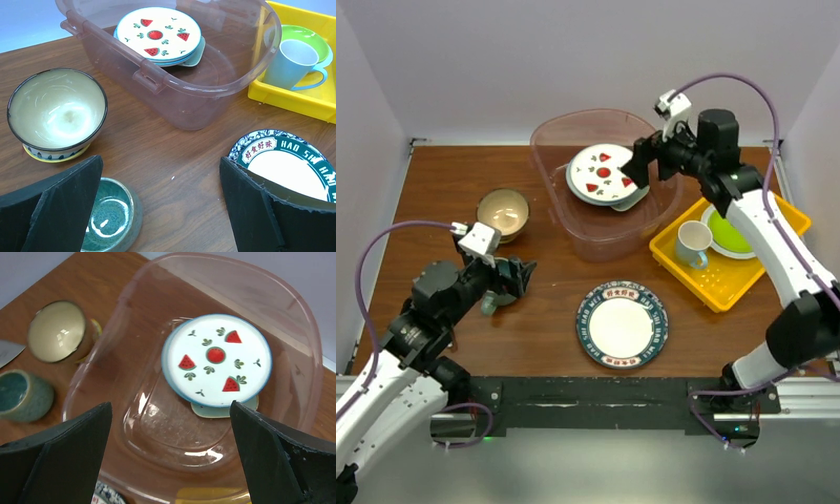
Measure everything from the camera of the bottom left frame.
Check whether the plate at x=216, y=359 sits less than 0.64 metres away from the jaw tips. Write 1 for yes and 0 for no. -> 1
